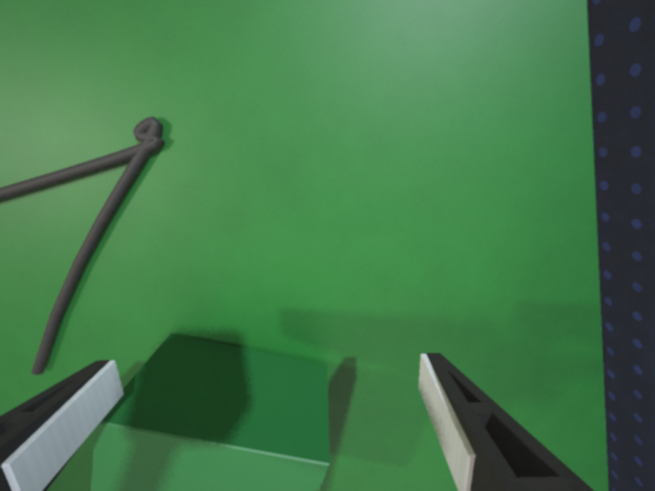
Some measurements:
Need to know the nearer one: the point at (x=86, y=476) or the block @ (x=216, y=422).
The block @ (x=216, y=422).
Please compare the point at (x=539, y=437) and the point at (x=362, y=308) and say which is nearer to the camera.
The point at (x=362, y=308).
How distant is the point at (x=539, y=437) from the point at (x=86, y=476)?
26.4 cm.
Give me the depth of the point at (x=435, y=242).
14.7 cm.
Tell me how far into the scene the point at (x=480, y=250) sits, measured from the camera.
14.8 cm.
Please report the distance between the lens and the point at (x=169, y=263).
14.7 cm.
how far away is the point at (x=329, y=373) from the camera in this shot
16.6 cm.
